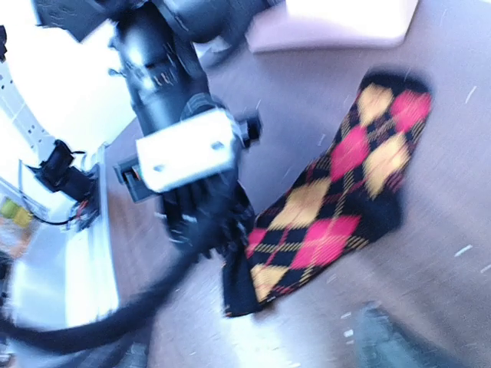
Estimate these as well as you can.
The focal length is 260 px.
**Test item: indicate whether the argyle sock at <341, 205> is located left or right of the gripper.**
Right

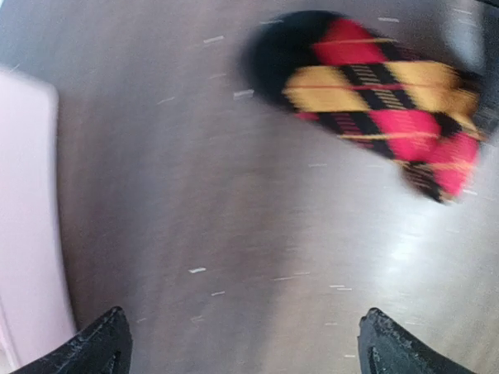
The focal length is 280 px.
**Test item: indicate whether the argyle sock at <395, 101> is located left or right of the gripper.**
Right

